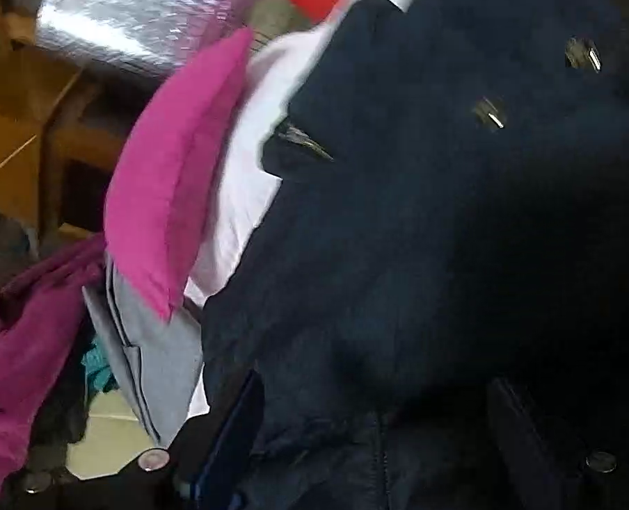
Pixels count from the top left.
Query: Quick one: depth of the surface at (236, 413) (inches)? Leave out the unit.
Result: 3.7
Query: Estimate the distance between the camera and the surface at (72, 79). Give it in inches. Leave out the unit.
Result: 33.2
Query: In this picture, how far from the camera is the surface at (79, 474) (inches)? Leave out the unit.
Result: 26.2
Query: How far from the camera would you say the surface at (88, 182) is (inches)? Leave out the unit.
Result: 35.3
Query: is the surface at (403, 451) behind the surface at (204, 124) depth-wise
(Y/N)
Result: N
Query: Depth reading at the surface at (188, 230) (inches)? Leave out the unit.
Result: 22.2
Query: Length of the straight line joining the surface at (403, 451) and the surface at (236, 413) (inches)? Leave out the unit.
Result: 4.0
